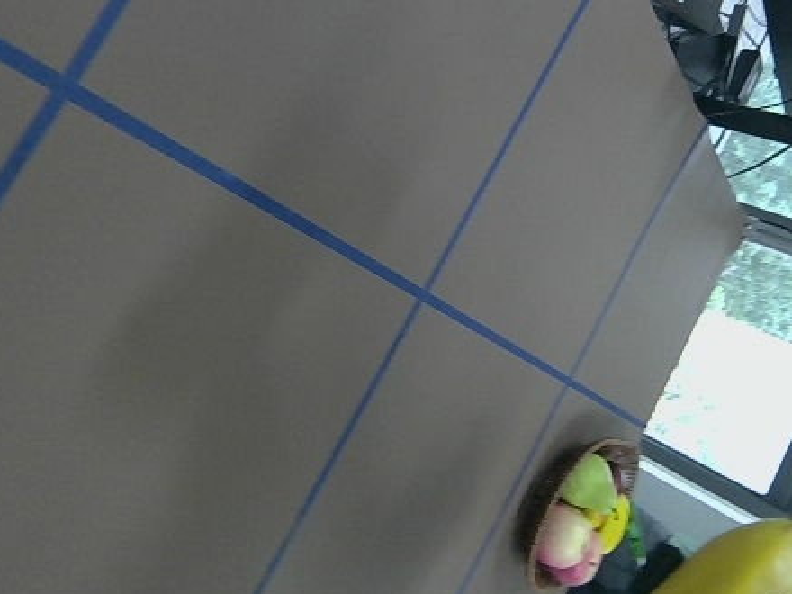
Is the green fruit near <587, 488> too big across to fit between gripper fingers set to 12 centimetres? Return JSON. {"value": false}
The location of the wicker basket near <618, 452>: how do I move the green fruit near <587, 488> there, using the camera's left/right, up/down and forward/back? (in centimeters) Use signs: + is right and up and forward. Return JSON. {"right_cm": 6.3, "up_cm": 0.9, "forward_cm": 13.2}
